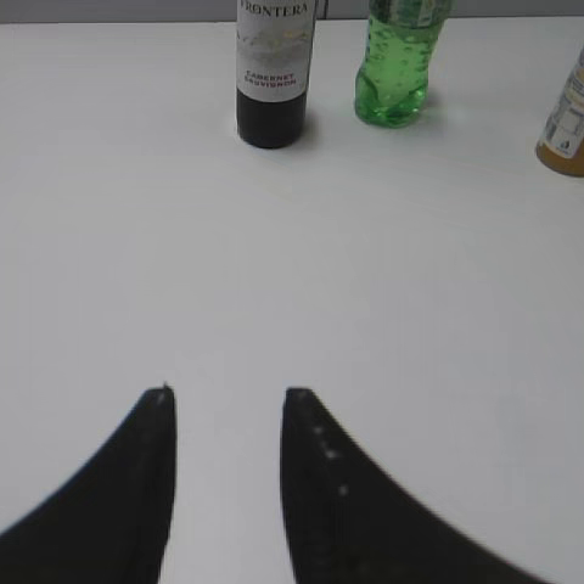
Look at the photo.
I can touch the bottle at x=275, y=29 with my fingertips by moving 41 mm to the right, 88 mm up and 411 mm forward.
